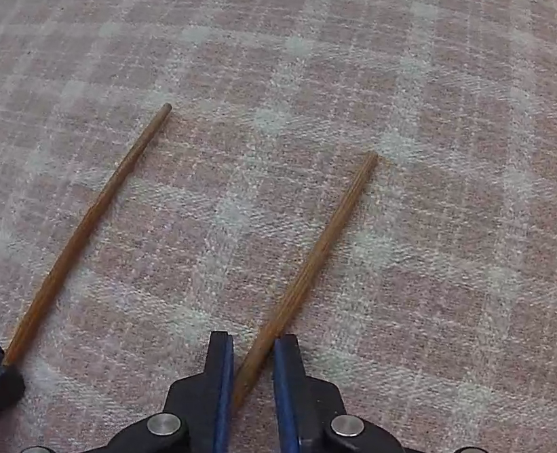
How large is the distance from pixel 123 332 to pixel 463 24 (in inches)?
7.46

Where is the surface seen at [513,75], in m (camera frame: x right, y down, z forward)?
(0.101, -0.064, 0.150)

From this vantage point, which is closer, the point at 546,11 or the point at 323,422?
the point at 323,422

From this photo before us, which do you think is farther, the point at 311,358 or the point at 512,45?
the point at 512,45

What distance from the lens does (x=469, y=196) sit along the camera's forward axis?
0.136 m

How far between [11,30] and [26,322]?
0.603 ft

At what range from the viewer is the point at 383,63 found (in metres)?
0.157

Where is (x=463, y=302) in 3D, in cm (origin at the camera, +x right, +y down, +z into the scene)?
(6.0, 2.4, 12.5)

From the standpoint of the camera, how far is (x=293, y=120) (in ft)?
0.499

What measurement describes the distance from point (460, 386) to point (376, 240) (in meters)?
0.055

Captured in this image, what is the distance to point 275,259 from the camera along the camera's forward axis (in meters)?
0.137

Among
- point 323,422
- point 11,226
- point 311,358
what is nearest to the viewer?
point 323,422

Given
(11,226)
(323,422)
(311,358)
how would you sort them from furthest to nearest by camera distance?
(11,226) → (311,358) → (323,422)

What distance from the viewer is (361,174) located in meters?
0.141

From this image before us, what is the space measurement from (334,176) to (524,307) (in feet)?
0.265

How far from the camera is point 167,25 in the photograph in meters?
0.177

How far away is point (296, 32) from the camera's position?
16.6cm

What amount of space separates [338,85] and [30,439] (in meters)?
0.183

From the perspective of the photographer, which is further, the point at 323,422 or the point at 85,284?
the point at 85,284

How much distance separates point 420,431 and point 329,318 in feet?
0.155

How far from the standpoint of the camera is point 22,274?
0.477ft

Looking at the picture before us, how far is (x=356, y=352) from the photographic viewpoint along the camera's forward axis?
12.4 cm

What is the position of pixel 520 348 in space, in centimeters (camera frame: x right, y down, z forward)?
(8.1, 3.9, 11.8)
